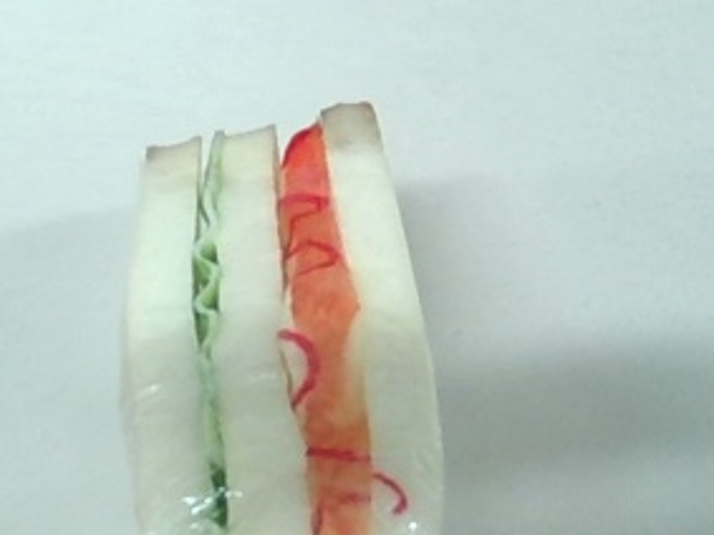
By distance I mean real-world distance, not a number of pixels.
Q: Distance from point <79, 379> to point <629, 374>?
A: My estimate is 0.154 m.
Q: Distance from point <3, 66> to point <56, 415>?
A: My estimate is 0.094 m.
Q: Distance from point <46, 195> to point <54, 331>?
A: My estimate is 0.037 m.
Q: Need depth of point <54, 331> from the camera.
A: I'd say 0.268 m.
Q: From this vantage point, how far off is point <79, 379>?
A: Looks like 0.269 m.
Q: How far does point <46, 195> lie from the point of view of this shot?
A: Estimated at 0.265 m.
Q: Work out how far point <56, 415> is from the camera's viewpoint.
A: The depth is 0.269 m.
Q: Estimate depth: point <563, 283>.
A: Roughly 0.274 m from the viewpoint.
